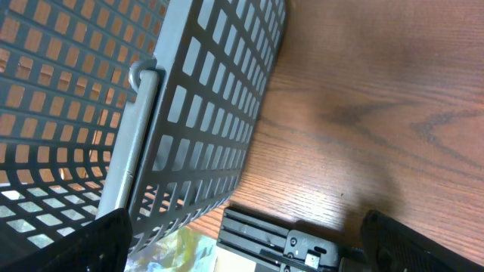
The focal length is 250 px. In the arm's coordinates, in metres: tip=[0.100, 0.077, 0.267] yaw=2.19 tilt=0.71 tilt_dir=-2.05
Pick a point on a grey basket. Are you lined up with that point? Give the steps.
Grey basket: pixel (215, 52)
Spot straight below the gripper: (313, 191)
Error right in the picture ~ -0.047 m
Error up in the picture ~ 0.112 m
Picture right, in the arm's axes = (cos(yaw), sin(yaw)) = (cos(2.19), sin(2.19)) = (-0.580, 0.814)
Picture up, in the arm's axes = (-sin(yaw), cos(yaw)) = (-0.814, -0.580)
Move = error right * picture right + error up * picture up = -0.047 * (-0.580, 0.814) + 0.112 * (-0.814, -0.580) = (-0.064, -0.103) m
Goal = tip + move = (0.100, 0.077) + (-0.064, -0.103) = (0.036, -0.026) m
Distance to move = sqrt((-0.064)**2 + (-0.103)**2) = 0.121 m
Lined up (within 0.02 m)? 0.121 >= 0.02, so no
